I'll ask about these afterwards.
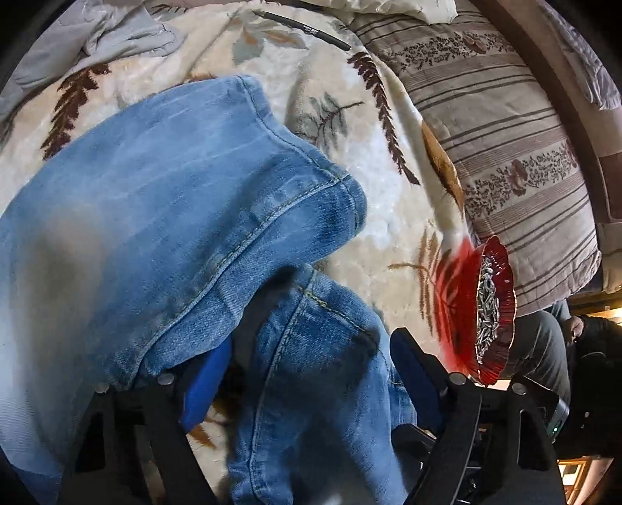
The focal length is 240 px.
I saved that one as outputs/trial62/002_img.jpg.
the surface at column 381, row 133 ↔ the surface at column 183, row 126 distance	197 mm
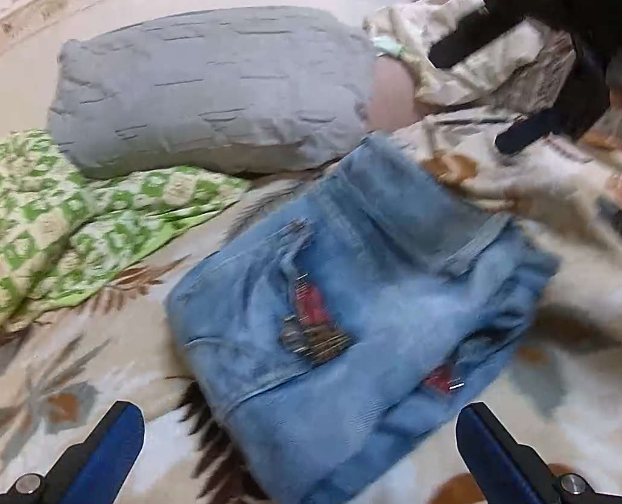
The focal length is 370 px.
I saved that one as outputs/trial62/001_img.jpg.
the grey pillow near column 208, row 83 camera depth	516 mm
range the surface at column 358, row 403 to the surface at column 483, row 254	113 mm
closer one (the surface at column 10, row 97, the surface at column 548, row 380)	The surface at column 548, row 380
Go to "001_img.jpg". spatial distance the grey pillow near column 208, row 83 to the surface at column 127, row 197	213 mm
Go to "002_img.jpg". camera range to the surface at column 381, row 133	215 mm
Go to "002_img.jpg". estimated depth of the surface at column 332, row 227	119 mm
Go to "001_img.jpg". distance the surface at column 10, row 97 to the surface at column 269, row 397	970 mm
